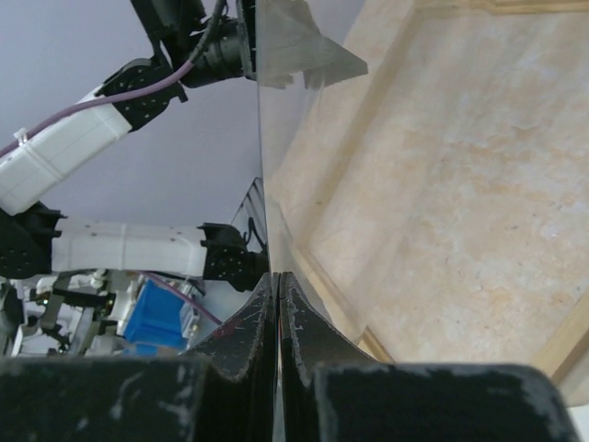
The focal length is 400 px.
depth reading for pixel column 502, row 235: 35.5 centimeters
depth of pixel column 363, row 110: 61.0 centimeters
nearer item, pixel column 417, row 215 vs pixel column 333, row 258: Pixel column 417, row 215
